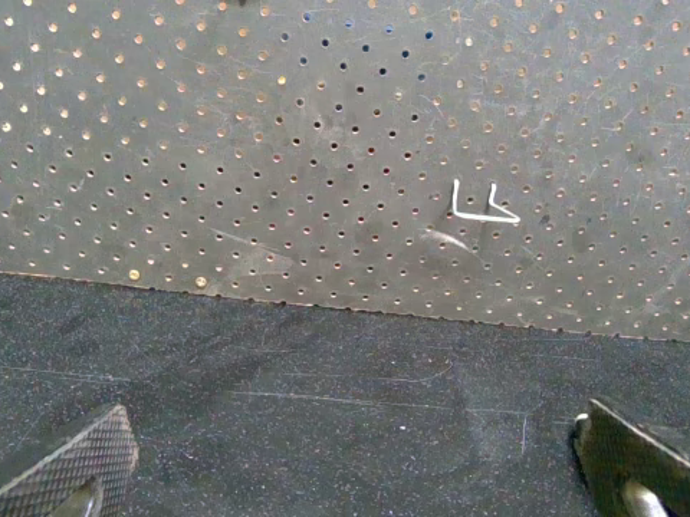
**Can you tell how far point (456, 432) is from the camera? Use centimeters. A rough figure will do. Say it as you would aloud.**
Twenty-nine centimetres.

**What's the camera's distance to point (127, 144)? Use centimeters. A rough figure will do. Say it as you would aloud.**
Thirty-two centimetres.

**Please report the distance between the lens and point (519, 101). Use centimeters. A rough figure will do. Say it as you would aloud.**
Thirty-one centimetres.

